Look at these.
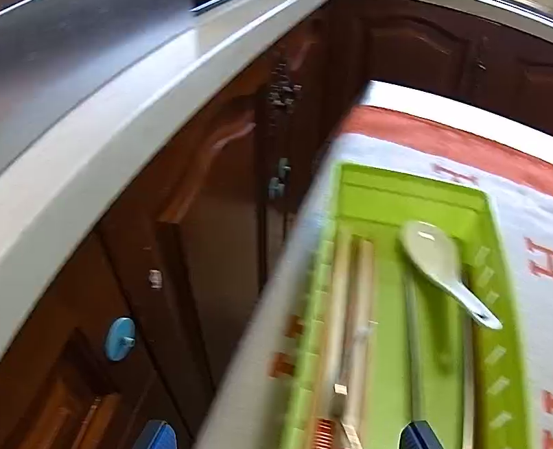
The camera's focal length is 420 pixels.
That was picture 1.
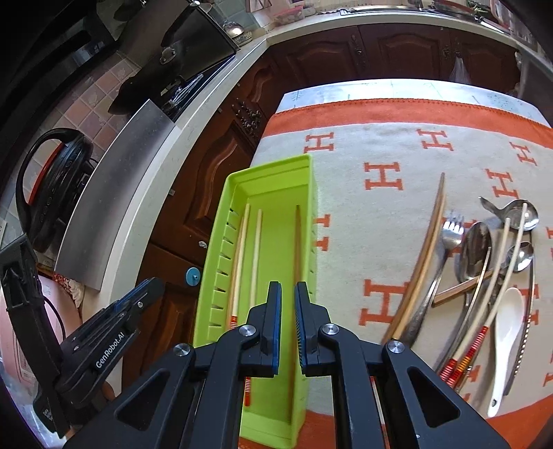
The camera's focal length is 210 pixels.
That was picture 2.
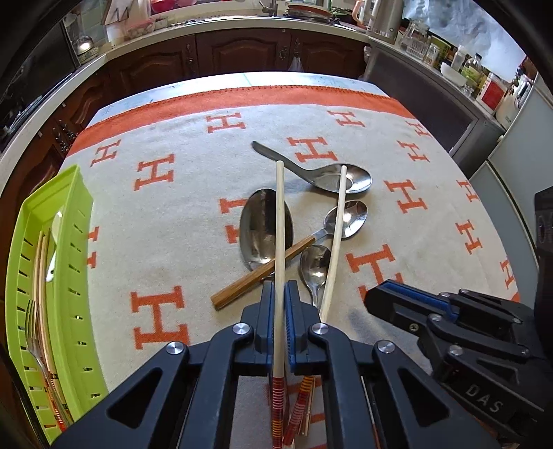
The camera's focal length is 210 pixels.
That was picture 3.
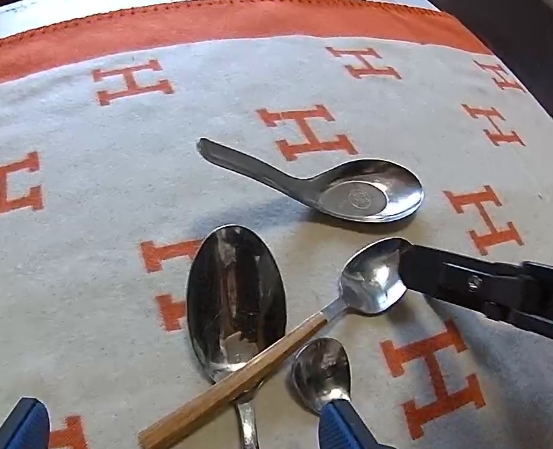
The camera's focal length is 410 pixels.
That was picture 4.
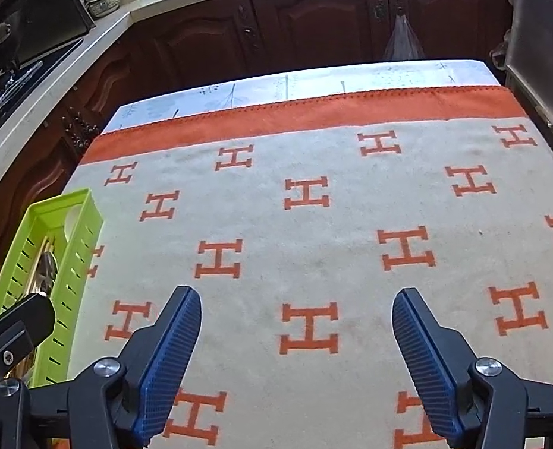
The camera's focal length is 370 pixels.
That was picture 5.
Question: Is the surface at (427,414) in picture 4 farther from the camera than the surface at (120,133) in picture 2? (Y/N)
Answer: N

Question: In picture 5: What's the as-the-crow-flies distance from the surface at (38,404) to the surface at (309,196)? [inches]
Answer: 12.9 inches

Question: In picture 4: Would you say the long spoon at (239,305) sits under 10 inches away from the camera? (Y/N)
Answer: Y

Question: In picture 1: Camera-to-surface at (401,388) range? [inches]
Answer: 8.5 inches

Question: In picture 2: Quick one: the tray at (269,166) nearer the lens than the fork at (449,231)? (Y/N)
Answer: N

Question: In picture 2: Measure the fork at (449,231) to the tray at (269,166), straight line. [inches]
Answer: 8.4 inches

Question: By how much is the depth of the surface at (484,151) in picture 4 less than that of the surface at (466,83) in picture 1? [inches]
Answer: 23.5 inches

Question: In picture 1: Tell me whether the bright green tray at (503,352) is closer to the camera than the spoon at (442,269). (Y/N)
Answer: Y

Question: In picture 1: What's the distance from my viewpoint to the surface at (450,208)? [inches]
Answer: 11.7 inches

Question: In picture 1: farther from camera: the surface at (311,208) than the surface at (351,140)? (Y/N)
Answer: N

